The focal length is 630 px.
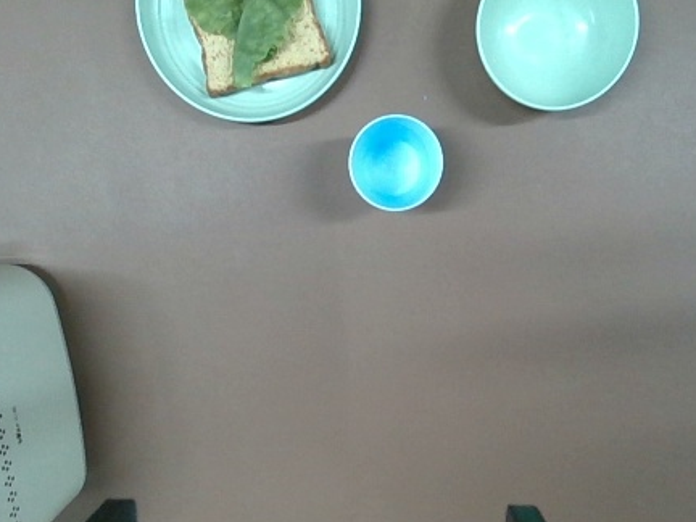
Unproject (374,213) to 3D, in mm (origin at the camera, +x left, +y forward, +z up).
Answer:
(-26, 601, 45)

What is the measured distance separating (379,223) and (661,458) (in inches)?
14.73

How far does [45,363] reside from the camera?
1.845ft

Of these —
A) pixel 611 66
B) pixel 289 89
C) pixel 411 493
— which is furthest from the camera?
pixel 411 493

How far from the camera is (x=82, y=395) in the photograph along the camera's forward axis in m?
0.628

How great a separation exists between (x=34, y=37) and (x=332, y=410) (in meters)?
0.450

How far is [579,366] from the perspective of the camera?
0.608 meters

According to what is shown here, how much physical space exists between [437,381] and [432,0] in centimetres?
35.7

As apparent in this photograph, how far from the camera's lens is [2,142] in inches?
23.80

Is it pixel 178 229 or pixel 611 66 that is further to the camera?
pixel 178 229

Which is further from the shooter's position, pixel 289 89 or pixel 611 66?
pixel 289 89

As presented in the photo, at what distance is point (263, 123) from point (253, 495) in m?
0.373

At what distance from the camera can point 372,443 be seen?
623 millimetres

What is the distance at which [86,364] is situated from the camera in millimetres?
624

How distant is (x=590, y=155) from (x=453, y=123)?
133 mm

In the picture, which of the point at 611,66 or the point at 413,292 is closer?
the point at 611,66

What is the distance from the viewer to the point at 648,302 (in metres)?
0.599

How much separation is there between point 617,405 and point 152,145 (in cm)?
52.1

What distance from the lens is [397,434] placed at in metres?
0.621

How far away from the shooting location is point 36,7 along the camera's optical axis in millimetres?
591

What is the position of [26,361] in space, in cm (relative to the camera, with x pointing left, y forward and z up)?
(27.6, 53.5, -8.7)

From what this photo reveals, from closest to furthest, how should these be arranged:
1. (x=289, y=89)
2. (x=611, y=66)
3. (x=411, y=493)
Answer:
1. (x=611, y=66)
2. (x=289, y=89)
3. (x=411, y=493)

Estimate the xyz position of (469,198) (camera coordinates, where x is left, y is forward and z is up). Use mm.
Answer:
(-116, 597, 58)
